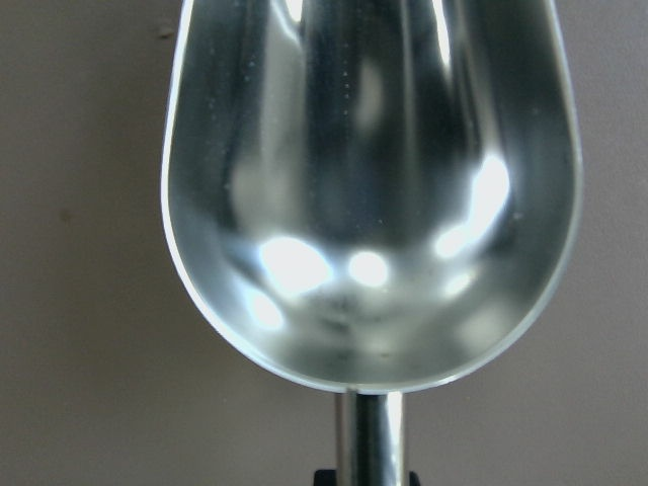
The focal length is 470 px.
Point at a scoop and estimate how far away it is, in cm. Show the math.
Position in the image: (372, 164)
Opposite edges: (168, 242), (571, 242)
Span in pixels = 571 - 168 = 403 px
Physical span ≈ 12.8 cm
Depth = focal length * physical span / span in pixels = 470 * 12.8 / 403 = 14.9 cm
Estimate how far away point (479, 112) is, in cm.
14.3
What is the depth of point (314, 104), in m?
0.143
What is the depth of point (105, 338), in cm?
18.3
